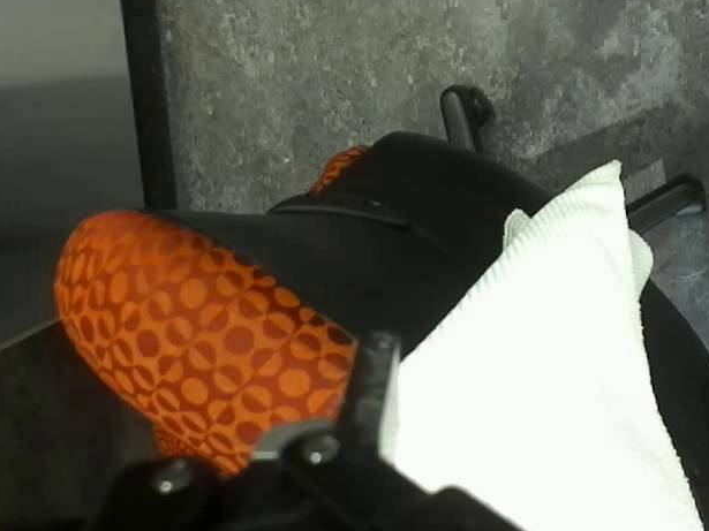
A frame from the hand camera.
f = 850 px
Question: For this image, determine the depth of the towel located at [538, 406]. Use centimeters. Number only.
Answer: 38.2

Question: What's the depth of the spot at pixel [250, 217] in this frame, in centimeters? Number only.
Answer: 48.4

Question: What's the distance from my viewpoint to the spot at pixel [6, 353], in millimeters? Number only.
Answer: 1740

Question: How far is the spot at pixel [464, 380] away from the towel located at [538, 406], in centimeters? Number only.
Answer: 3.9

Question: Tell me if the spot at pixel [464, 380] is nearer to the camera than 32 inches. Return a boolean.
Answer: True

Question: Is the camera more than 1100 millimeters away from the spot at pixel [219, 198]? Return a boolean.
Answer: True

